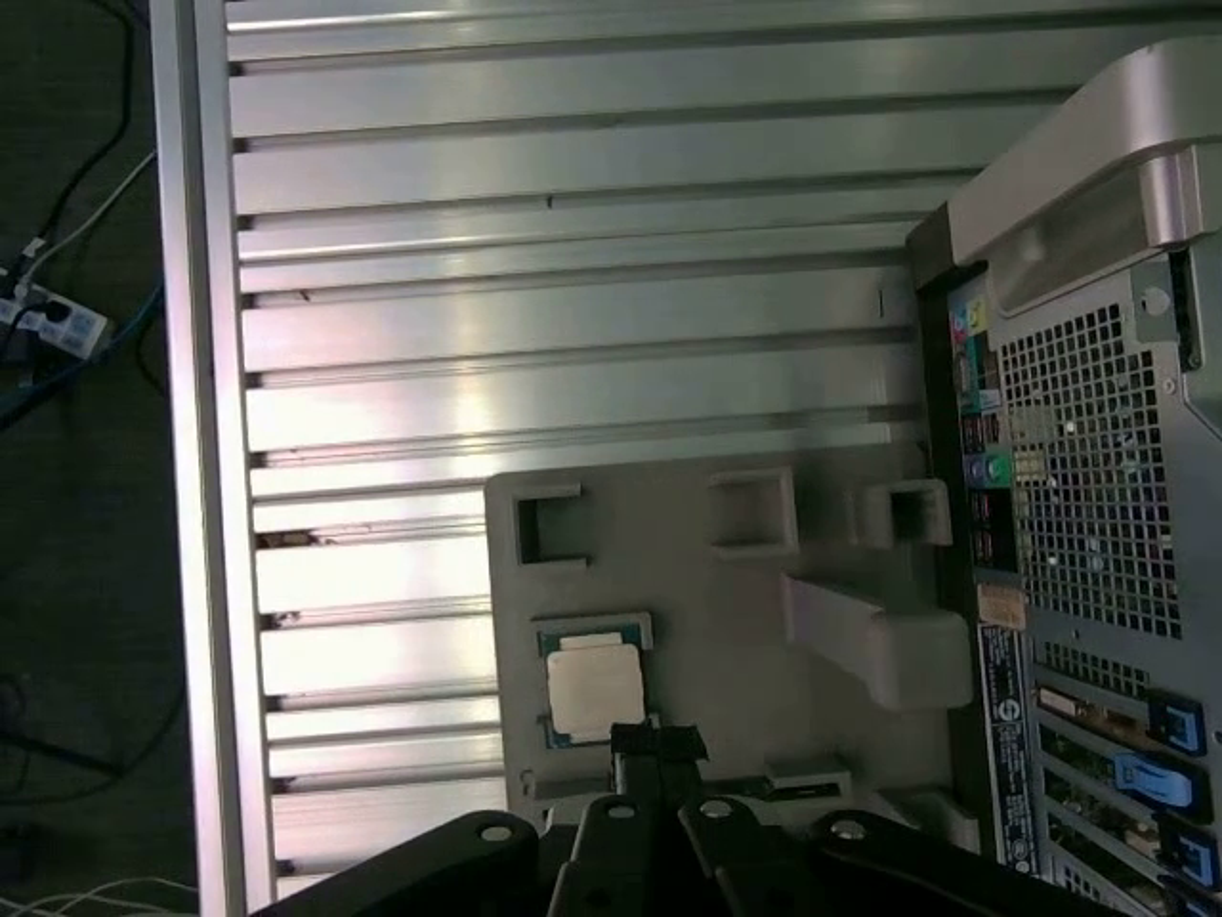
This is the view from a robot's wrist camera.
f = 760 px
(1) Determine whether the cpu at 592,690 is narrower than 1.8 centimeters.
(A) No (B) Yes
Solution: (A) No
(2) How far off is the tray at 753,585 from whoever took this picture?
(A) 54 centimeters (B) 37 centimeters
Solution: (B) 37 centimeters
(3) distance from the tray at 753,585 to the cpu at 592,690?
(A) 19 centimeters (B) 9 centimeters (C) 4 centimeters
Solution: (B) 9 centimeters
